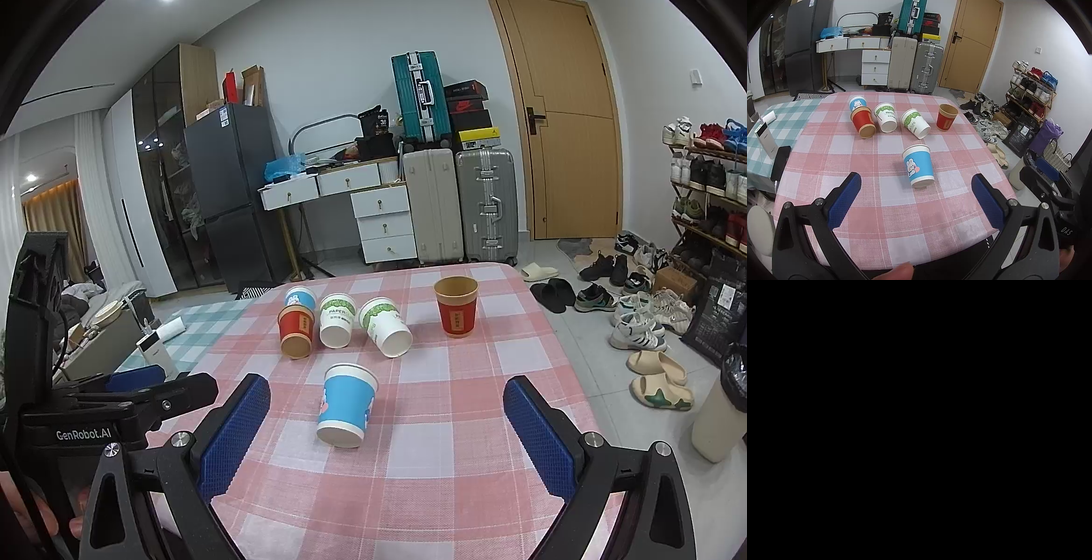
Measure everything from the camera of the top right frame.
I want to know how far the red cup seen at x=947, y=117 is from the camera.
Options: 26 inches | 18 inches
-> 18 inches
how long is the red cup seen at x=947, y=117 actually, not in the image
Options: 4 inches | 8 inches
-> 4 inches
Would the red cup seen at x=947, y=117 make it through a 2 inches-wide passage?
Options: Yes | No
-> No
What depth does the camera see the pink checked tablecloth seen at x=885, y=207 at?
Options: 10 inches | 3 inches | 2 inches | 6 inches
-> 10 inches
